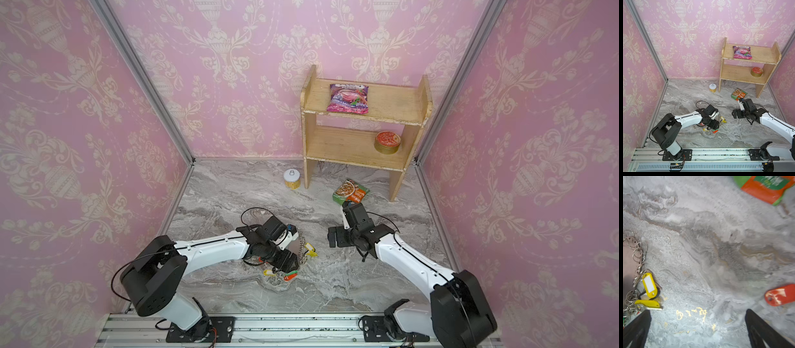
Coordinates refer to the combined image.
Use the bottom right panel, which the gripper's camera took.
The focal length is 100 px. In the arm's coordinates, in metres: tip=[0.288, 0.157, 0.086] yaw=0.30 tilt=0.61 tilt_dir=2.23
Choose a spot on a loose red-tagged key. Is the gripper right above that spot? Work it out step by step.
Loose red-tagged key: at (785, 295)
Spot straight below the gripper: (706, 294)
Error right in the image ≈ 0.118 m
Error up in the image ≈ 0.005 m
Image right, in the arm's axes = (cos(yaw), sin(yaw)) = (cos(0.30), sin(0.30)) = (0.955, 0.296)
Image up, in the arm's axes = (-sin(yaw), cos(yaw)) = (-0.296, 0.955)
Move = error right × image right + error up × image up = 0.118 × (0.955, 0.296) + 0.005 × (-0.296, 0.955) = (0.111, 0.040) m
New position = tip + move = (0.288, 0.157) + (0.111, 0.040) = (0.399, 0.197) m
Distance to move = √(0.111² + 0.040²) = 0.118 m
Lined up (within 0.02 m)? 0.118 ≥ 0.02, so no
